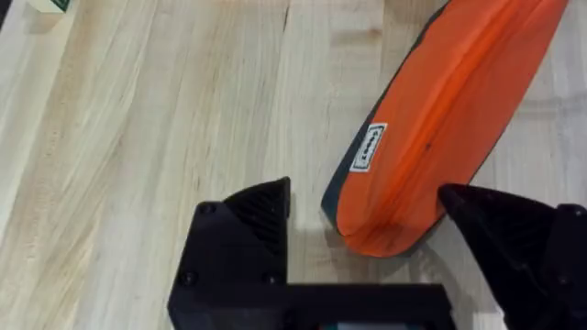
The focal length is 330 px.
which one is more distant the spot at 59,246 or the spot at 396,244
spot at 59,246

Estimate the distance from the camera to the spot at 440,110. Give it in inches. No need to be exact. Number only.
8

quick check: the spot at 567,152 or the spot at 51,27 closer to cam?
spot at 567,152

How much distance separates the camera from the spot at 569,43 in inches? No need to be exact. Number only.
11

How far away from the viewer does the spot at 309,231 sit in inches? No need to be exact. Number only.
11

